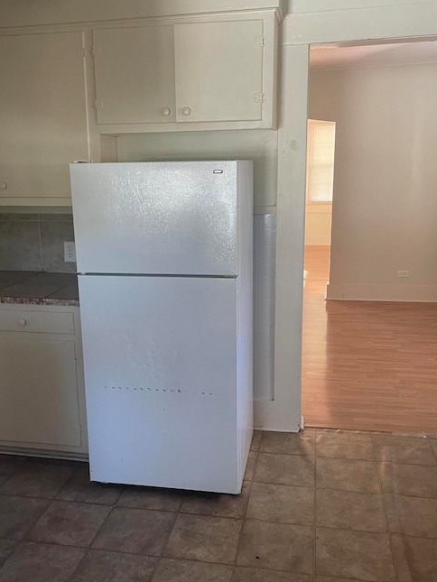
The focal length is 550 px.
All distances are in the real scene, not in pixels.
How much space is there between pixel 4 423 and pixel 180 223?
4.60 feet

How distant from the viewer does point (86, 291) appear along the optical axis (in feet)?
7.49

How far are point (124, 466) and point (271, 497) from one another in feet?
2.16

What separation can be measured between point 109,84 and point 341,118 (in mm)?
3601

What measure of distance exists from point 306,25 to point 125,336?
1.65 m

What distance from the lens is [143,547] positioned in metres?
2.11

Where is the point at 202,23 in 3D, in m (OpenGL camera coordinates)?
(-0.07, 1.17, -2.42)

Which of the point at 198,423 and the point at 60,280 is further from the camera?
the point at 60,280

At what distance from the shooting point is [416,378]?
3.74 meters

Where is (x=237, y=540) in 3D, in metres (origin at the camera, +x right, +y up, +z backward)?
(0.07, -0.97, -2.15)

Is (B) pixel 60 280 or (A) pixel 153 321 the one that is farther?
(B) pixel 60 280

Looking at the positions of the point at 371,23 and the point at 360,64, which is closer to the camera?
the point at 371,23

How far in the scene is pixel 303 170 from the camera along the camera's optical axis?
270 cm

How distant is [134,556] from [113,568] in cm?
9

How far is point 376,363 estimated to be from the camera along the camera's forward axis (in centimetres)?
403

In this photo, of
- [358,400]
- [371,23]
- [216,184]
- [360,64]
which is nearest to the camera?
[216,184]

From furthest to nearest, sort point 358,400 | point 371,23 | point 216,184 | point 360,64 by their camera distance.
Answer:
point 360,64
point 358,400
point 371,23
point 216,184

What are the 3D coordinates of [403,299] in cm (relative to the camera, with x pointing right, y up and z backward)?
(190, -8, -577)

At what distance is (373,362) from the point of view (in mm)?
4052

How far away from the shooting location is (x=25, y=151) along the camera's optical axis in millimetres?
2649

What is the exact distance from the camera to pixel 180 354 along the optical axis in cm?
227

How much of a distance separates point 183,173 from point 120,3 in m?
0.95

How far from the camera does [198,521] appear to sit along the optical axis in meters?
2.27
